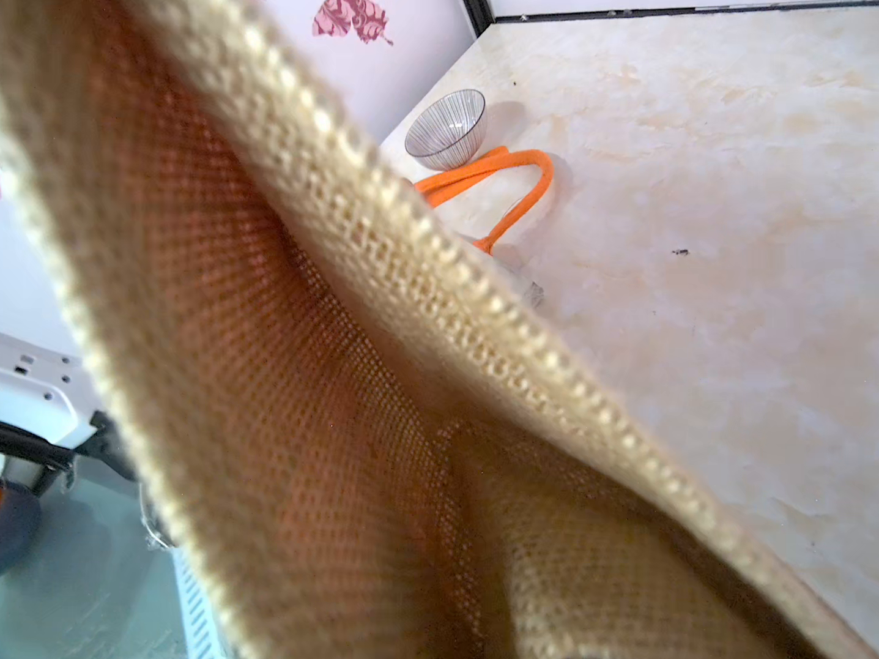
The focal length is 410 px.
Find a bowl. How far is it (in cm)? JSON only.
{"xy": [435, 134], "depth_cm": 57.0}
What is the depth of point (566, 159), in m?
0.478
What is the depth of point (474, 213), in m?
0.510
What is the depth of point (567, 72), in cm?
56.8
